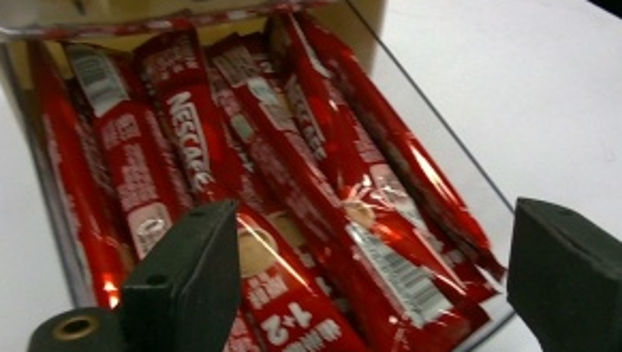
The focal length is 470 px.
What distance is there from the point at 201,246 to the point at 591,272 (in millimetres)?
62

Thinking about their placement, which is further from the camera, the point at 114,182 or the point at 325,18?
the point at 325,18

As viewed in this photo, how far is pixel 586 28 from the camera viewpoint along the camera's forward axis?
0.40m

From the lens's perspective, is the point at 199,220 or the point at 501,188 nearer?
the point at 199,220

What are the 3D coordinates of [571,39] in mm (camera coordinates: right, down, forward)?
(219, -115, 380)

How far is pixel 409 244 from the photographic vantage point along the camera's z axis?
139 mm

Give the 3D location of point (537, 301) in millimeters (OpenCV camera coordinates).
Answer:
(42, 23, 82)

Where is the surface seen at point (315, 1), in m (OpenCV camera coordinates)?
(0.002, -0.055, 0.149)

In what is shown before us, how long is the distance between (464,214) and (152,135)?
0.10 meters

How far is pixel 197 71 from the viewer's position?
16.5 cm

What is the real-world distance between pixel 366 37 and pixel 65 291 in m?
0.15

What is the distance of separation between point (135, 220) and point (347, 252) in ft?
0.20

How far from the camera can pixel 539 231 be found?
0.08 meters

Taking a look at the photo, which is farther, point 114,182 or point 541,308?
point 114,182

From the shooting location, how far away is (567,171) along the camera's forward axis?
0.26 m

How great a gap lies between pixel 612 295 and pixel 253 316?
0.09 m

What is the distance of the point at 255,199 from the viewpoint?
0.505 feet

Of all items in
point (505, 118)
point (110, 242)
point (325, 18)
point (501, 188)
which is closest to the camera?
point (110, 242)

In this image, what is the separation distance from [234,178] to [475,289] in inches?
3.27

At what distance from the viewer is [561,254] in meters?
0.07

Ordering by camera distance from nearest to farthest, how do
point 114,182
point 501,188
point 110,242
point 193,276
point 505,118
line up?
point 193,276 → point 110,242 → point 114,182 → point 501,188 → point 505,118

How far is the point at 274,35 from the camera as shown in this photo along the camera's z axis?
0.621ft

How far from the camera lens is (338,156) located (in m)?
0.16
